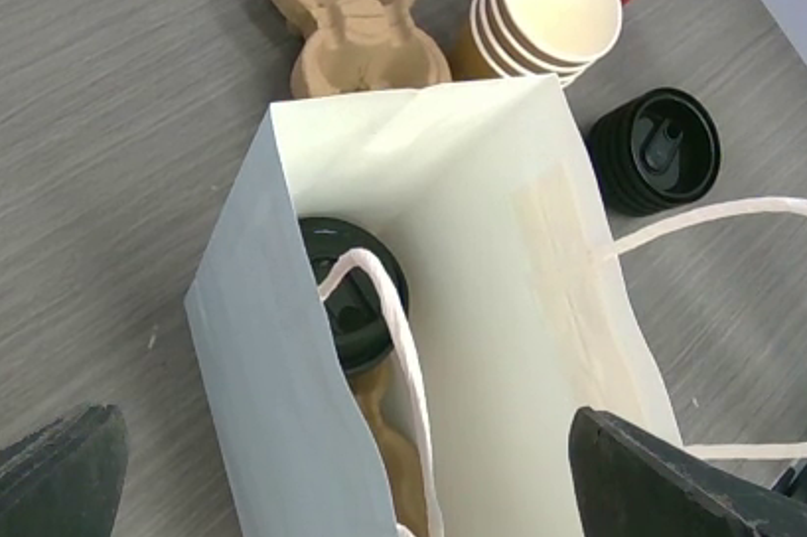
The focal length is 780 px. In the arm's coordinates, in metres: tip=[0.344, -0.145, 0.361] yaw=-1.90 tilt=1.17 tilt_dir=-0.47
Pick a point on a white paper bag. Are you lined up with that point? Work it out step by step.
White paper bag: at (468, 176)
Where the gripper would land if lowered vertically: (169, 499)
Gap right in the image ~ 0.103 m
Gap up in the image ~ 0.135 m
Image right, in the arm's axes = (cos(yaw), sin(yaw)) = (cos(-1.90), sin(-1.90)) = (-0.323, -0.946)
Image up, in the arm's axes = (-sin(yaw), cos(yaw)) = (0.946, -0.323)
Move = gap right * image right + gap up * image up = 0.103 * (-0.323, -0.946) + 0.135 * (0.946, -0.323) = (0.094, -0.141) m
New position = tip + move = (0.344, -0.145) + (0.094, -0.141) = (0.438, -0.286) m
Distance to move = sqrt(0.094**2 + (-0.141)**2) = 0.169 m
Lined up (within 0.02 m)? 0.169 >= 0.02, so no
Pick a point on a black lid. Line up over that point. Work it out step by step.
Black lid: at (364, 340)
Where the gripper would land if lowered vertically: (169, 499)
Gap right in the image ~ 0.076 m
Gap up in the image ~ 0.072 m
Image right, in the arm's axes = (cos(yaw), sin(yaw)) = (cos(-1.90), sin(-1.90)) = (-0.323, -0.946)
Image up, in the arm's axes = (-sin(yaw), cos(yaw)) = (0.946, -0.323)
Move = gap right * image right + gap up * image up = 0.076 * (-0.323, -0.946) + 0.072 * (0.946, -0.323) = (0.044, -0.095) m
New position = tip + move = (0.344, -0.145) + (0.044, -0.095) = (0.388, -0.240) m
Distance to move = sqrt(0.044**2 + (-0.095)**2) = 0.105 m
Already lined up (within 0.02 m)? 0.105 >= 0.02, so no
